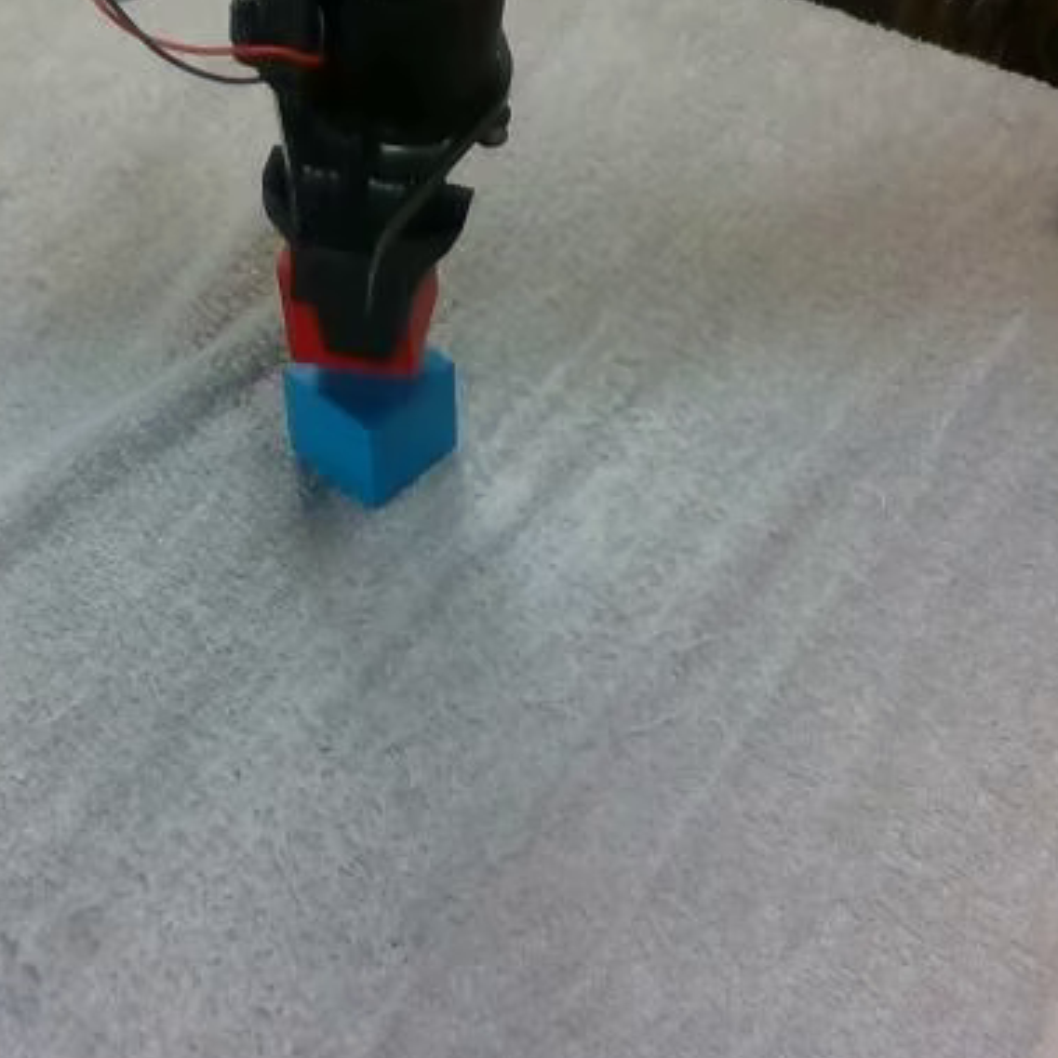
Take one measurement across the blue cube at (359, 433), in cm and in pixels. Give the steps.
Actual size ≈ 5.3 cm
Edges: (293, 441), (456, 422)
Apparent size = √((456 − 293)² + (441 − 422)²) = 164 px
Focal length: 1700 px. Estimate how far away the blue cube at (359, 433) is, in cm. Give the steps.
Distance = focal length × actual size ÷ apparent size = 1700 × 5.3 ÷ 164 = 54.9 cm
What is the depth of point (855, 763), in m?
0.480
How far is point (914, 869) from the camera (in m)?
0.459
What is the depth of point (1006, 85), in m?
0.688
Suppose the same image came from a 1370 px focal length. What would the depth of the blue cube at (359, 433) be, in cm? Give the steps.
Distance = focal length × actual size ÷ apparent size = 1370 × 5.3 ÷ 164 = 44.3 cm
